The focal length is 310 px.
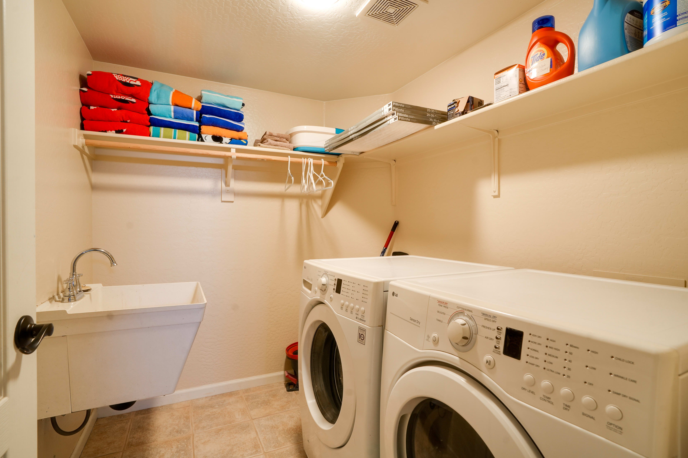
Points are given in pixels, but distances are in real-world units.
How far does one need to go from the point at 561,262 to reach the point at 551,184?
0.34m

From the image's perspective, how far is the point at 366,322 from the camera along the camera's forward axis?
1011 mm

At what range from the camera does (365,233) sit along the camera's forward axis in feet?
8.25

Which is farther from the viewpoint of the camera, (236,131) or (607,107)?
(236,131)

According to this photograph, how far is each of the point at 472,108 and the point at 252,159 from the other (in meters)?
1.40

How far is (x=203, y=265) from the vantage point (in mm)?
2129

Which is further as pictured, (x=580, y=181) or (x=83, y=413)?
(x=83, y=413)

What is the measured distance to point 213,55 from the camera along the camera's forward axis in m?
1.88

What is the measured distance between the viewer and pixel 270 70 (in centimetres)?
205

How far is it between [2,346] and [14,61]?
0.58 meters

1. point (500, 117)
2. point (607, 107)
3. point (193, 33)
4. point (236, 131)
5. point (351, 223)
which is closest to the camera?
point (607, 107)

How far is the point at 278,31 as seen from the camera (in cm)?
164

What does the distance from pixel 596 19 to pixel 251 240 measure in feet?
6.88

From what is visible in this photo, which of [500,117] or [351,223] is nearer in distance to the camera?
[500,117]

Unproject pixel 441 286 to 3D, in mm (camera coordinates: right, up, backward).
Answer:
(292, -172, -924)

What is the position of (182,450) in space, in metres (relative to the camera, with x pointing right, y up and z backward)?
(-0.85, -1.17, -1.62)

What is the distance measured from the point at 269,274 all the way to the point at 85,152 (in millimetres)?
1316

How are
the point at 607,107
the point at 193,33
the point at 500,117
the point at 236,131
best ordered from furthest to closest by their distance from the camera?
the point at 236,131 > the point at 193,33 > the point at 500,117 > the point at 607,107

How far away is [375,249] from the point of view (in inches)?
99.2

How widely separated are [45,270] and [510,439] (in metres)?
1.70

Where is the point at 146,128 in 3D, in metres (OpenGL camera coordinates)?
(-1.16, 0.59, -1.80)

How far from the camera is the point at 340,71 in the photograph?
2.05 m

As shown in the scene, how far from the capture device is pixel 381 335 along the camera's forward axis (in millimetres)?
1011
